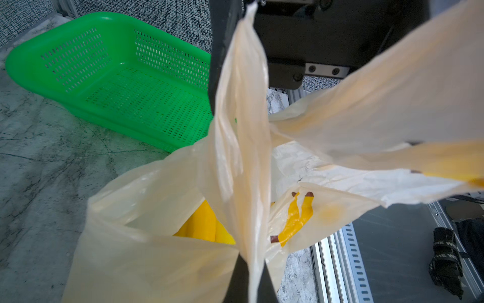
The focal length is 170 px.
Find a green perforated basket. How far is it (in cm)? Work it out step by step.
Location: (118, 78)
Edge pixels: (96, 124), (136, 18)
Size in the image = √((136 - 96)² + (124 - 18)²) = 113 px
Physical size ≈ 24.5 cm
Depth = focal length · physical size / size in the image = 170 · 24.5 / 113 = 36.9 cm
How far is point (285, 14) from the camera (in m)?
0.102
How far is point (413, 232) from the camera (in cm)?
51.4
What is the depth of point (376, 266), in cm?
41.1
